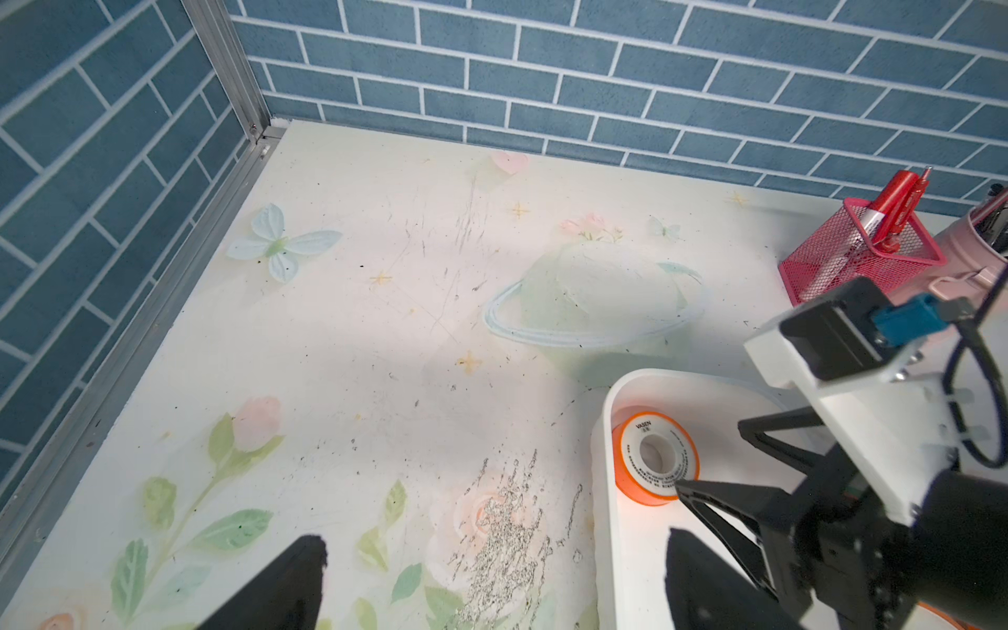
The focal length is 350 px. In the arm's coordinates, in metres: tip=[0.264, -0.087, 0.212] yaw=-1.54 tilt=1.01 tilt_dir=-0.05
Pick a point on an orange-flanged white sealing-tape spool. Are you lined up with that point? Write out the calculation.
Orange-flanged white sealing-tape spool: at (652, 444)
Where the gripper would land if lowered straight down: (459, 551)
Gap right in the picture: about 0.154 m
Gap up in the picture: about 0.070 m
Picture right, in the arm's axes = (cos(yaw), sin(yaw)) = (cos(-1.54), sin(-1.54)) = (0.031, -1.000)
Picture up, in the arm's axes = (-sin(yaw), cos(yaw)) = (1.000, 0.031)
Move = gap right * picture right + gap up * picture up = 0.154 * (0.031, -1.000) + 0.070 * (1.000, 0.031) = (0.075, -0.152) m
Target = tip + move = (0.264, -0.087) + (0.075, -0.152) = (0.339, -0.239) m
Length of the move = sqrt(0.075^2 + (-0.152)^2) = 0.169 m
Lined up (within 0.02 m)? 0.169 >= 0.02, so no
